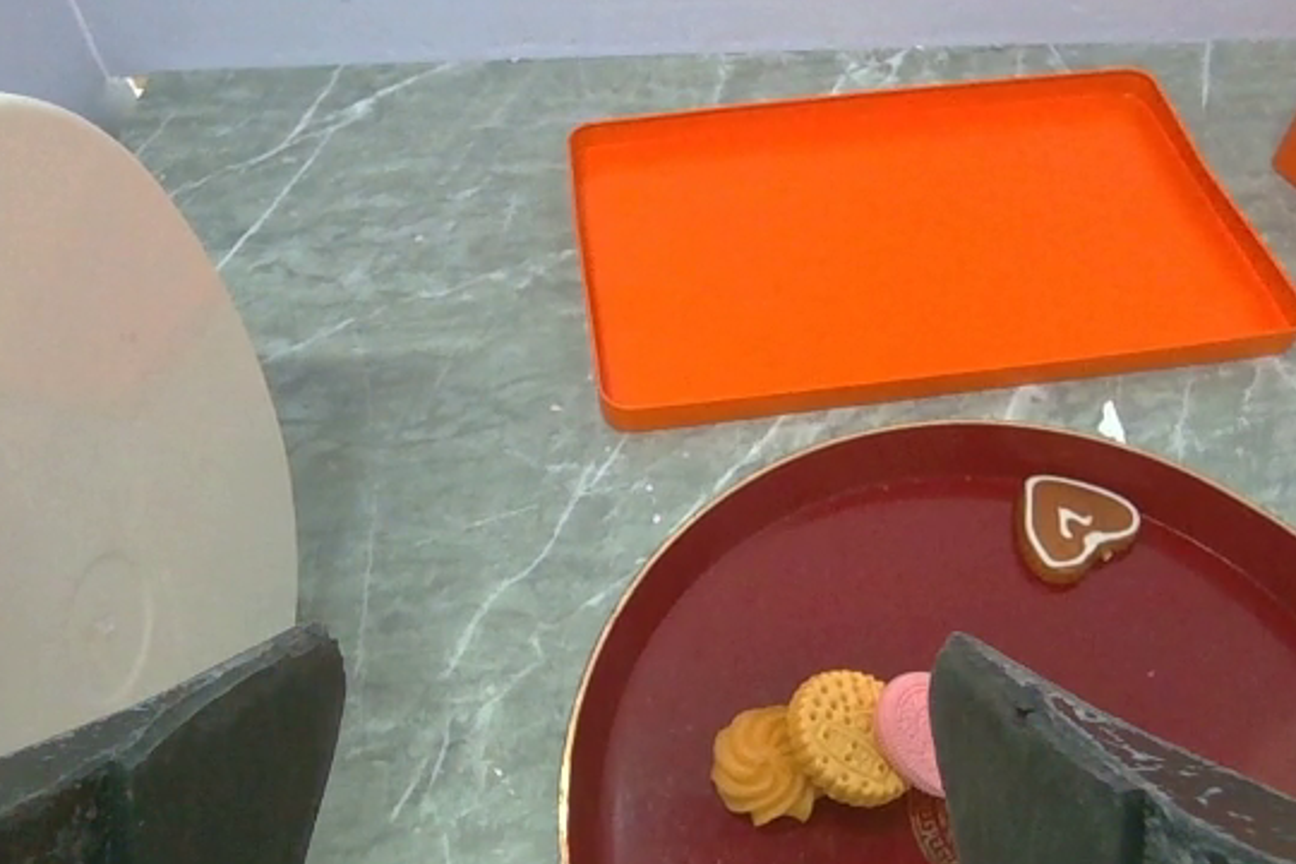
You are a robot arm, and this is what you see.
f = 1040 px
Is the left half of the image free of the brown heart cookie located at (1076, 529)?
yes
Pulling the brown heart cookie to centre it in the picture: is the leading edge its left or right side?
left
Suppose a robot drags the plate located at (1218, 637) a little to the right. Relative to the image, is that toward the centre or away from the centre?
away from the centre
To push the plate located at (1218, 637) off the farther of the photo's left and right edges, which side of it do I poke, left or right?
right
